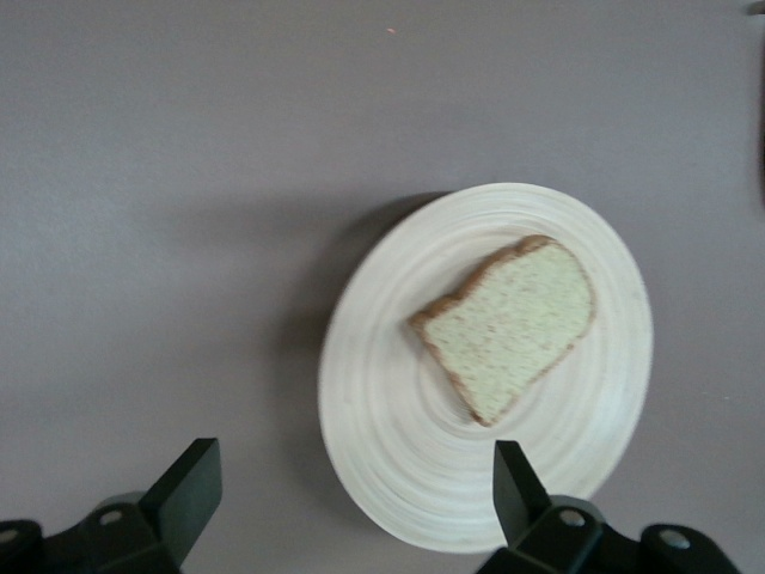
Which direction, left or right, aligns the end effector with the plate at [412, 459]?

Right, as far as I can tell.

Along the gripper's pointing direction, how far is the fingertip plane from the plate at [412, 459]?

Roughly 20.1 centimeters.

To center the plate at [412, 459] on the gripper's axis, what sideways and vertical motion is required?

The gripper should go 3.1 centimeters to the right and 9.1 centimeters down.

